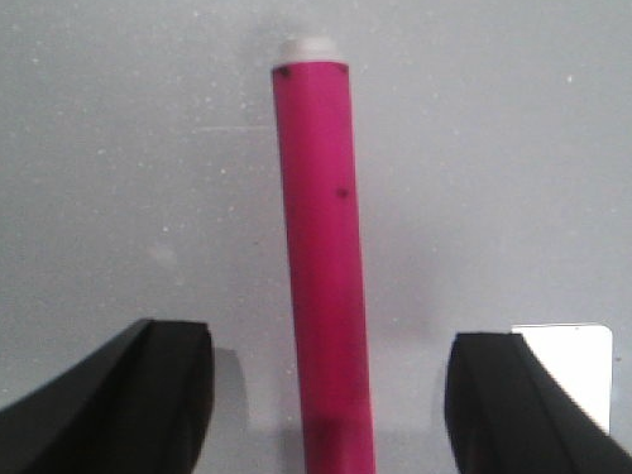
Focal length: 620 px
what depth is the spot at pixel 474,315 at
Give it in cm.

14.2

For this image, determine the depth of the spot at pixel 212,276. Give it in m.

0.139

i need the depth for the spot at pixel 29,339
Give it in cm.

14.0

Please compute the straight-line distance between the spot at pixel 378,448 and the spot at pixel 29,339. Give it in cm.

8.2

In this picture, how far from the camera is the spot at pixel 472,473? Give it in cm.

9.5

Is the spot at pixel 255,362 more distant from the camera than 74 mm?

yep

